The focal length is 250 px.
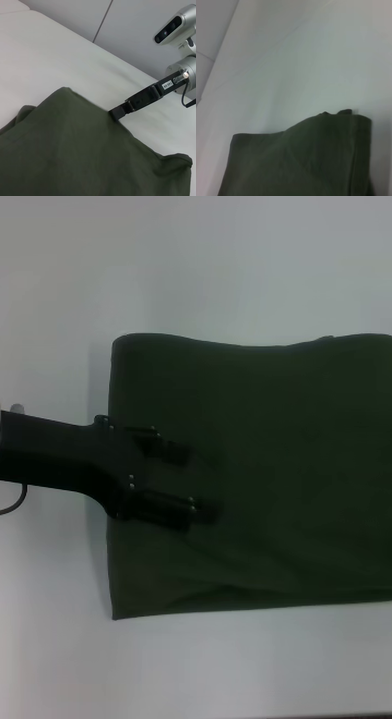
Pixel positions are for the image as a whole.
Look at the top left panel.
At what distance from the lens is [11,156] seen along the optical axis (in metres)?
0.239

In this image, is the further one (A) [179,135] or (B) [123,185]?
(A) [179,135]

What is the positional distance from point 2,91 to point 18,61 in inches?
4.34

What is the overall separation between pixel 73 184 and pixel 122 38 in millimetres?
588

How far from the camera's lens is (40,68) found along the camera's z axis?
48.5cm

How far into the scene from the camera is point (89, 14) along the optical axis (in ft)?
2.503

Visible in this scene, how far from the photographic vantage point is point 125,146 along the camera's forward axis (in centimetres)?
35.1

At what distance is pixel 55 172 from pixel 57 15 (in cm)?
64.3

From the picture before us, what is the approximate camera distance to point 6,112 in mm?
343

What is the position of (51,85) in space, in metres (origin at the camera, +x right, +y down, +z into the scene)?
(-0.084, -0.023, 0.451)

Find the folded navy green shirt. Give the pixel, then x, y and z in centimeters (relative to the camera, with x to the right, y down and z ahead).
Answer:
(79, 151), at (-2.2, 6.2, 28.9)

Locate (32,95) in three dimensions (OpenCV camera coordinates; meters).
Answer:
(-0.104, -0.004, 0.401)

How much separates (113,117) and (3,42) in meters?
0.274

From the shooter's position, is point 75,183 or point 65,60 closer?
point 75,183

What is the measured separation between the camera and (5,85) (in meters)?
0.392

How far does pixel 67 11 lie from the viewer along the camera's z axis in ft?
2.551

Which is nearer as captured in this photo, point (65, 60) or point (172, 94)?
point (65, 60)

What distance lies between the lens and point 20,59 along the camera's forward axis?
0.478 m
